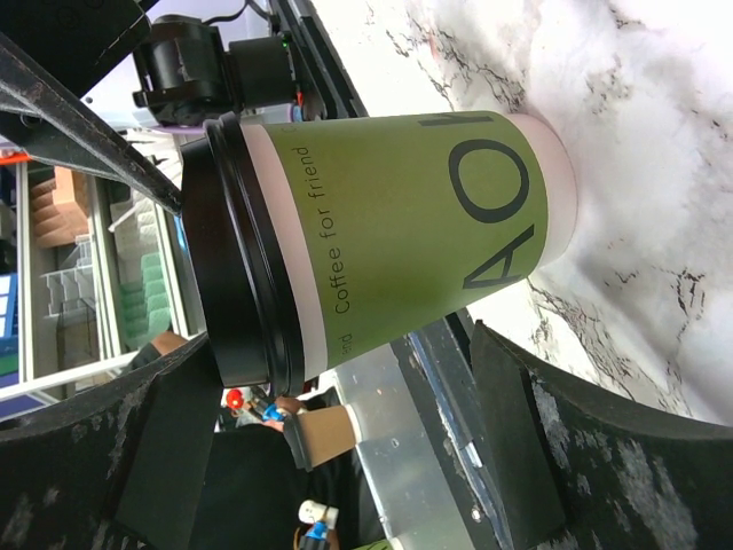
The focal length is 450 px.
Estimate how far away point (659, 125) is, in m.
0.117
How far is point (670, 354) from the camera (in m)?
0.133
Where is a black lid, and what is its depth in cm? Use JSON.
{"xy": [245, 291], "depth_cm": 11.0}
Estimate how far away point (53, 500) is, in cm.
6.6
